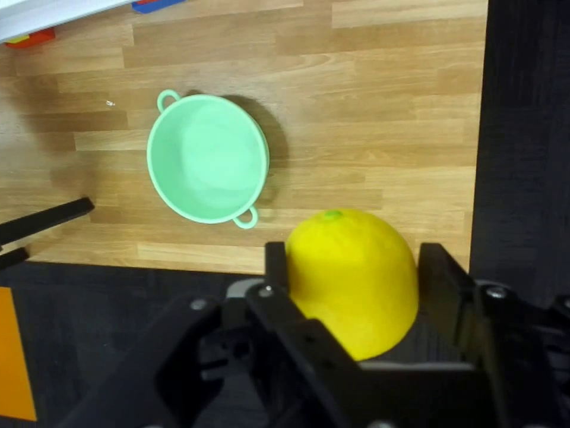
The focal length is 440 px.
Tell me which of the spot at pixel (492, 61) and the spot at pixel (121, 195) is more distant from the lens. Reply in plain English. The spot at pixel (492, 61) is farther.
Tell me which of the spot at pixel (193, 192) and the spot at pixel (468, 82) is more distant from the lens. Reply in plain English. The spot at pixel (193, 192) is farther.
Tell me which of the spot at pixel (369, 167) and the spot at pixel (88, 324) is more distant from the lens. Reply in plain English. The spot at pixel (88, 324) is farther.
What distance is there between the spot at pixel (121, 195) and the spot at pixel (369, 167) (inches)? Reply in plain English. Somewhere around 14.1 inches.
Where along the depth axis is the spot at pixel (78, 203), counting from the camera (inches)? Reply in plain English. Somewhere near 24.4 inches.
